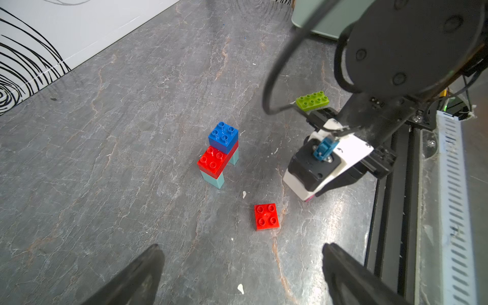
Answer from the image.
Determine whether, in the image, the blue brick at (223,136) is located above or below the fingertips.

above

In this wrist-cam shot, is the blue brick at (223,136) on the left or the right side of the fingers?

left

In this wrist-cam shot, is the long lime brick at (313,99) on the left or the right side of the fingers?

right

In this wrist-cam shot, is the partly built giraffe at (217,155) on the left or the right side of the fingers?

left

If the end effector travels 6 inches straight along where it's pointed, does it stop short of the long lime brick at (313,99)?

yep

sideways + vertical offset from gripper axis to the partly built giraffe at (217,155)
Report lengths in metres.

left by 0.035 metres and down by 0.024 metres

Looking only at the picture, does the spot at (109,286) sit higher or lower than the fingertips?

lower

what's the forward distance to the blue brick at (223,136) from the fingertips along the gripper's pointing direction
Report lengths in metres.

0.155 metres

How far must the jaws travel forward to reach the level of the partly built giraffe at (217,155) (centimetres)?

15.2 centimetres

